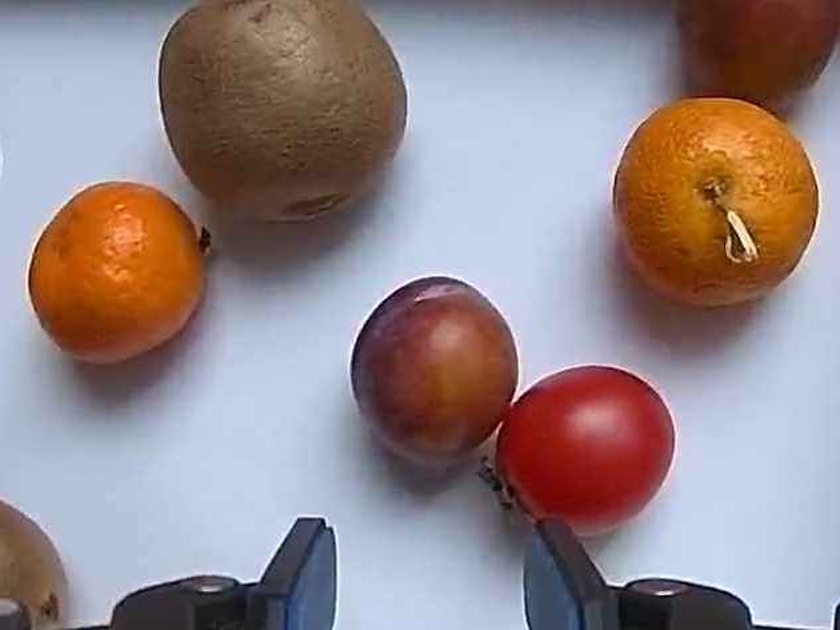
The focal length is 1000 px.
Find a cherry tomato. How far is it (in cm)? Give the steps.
Pixel: (586, 445)
Edge pixels: (507, 417), (666, 475)
Size in the image = √((666 - 507)² + (475 - 417)²) = 169 px
True size ≈ 3.3 cm
Depth = focal length × true size / size in the image = 1000 × 3.3 / 169 = 19.5 cm
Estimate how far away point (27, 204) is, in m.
0.253
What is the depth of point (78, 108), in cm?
25.4
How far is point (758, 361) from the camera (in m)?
0.204
